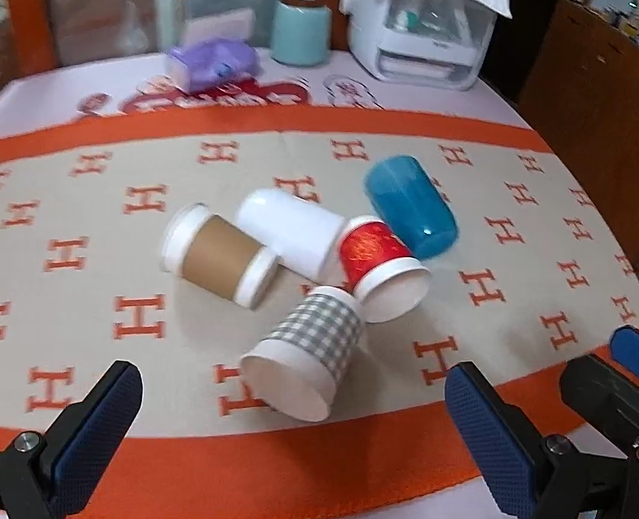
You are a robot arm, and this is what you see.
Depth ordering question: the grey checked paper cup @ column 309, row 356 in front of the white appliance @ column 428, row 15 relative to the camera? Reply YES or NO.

YES

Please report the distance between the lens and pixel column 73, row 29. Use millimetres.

Close to 531 millimetres.

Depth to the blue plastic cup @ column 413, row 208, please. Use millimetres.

Maybe 350 millimetres.

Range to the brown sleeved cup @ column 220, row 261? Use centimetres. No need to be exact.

About 28 centimetres from the camera.

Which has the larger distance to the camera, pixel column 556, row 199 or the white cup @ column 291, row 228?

Pixel column 556, row 199 is further.

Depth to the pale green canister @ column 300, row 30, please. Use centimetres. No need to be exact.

Its depth is about 56 centimetres.

